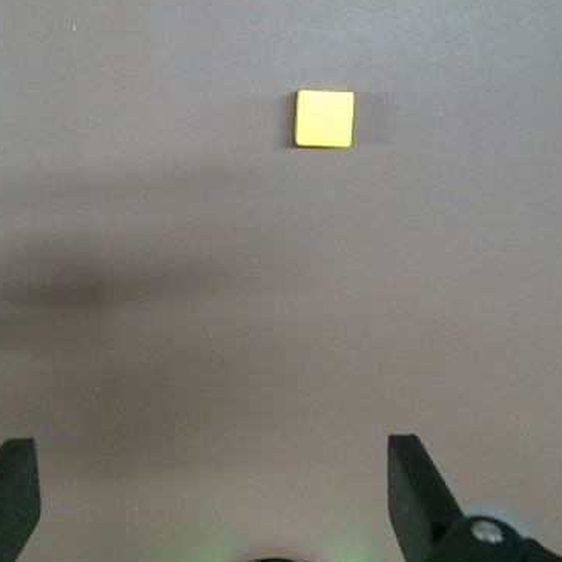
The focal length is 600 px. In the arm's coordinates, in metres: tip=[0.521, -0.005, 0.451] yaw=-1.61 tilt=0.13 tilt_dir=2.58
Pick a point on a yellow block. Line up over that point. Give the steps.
Yellow block: at (326, 112)
Where the gripper would land: (265, 187)
Error right in the picture ≈ 0.058 m
Error up in the picture ≈ 0.075 m
Picture right, in the arm's axes = (cos(yaw), sin(yaw)) = (cos(-1.61), sin(-1.61)) = (-0.039, -0.999)
Picture up, in the arm's axes = (-sin(yaw), cos(yaw)) = (0.999, -0.039)
Move = error right × picture right + error up × picture up = 0.058 × (-0.039, -0.999) + 0.075 × (0.999, -0.039) = (0.073, -0.061) m
New position = tip + move = (0.521, -0.005) + (0.073, -0.061) = (0.594, -0.066) m
Distance to move = √(0.073² + (-0.061)²) = 0.095 m
Lined up already (within 0.02 m)? 0.095 ≥ 0.02, so no
